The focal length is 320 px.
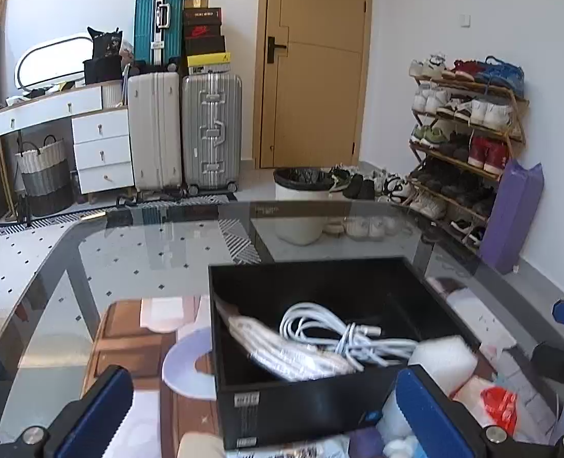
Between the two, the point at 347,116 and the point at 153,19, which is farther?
the point at 347,116

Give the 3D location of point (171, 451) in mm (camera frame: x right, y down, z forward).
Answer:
(-72, 143, 158)

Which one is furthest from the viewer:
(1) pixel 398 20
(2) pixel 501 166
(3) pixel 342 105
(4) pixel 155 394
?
(3) pixel 342 105

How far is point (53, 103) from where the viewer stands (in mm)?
1321

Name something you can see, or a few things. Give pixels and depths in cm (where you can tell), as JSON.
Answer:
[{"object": "white coiled cable", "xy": [339, 332]}, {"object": "black open box", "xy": [319, 399], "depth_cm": 15.4}, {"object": "bin", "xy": [301, 192], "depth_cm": 121.9}, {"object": "shoe rack", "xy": [467, 140], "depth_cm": 143.3}, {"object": "glass table", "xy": [145, 263]}]

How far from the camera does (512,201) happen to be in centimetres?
112.3

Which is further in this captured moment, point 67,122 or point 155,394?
point 67,122

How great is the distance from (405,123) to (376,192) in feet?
2.03

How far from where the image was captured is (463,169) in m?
1.57

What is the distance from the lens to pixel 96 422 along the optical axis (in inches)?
2.57

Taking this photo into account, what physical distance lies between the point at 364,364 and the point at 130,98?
1.76 metres

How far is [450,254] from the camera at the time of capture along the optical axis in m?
0.47

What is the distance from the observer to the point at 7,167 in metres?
1.48

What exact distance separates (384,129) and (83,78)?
215.2 cm

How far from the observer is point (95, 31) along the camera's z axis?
129.8cm

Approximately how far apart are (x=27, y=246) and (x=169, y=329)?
1514mm

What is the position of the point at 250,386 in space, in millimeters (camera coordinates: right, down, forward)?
(-15, 75, 137)

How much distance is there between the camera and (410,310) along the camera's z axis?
0.25 metres
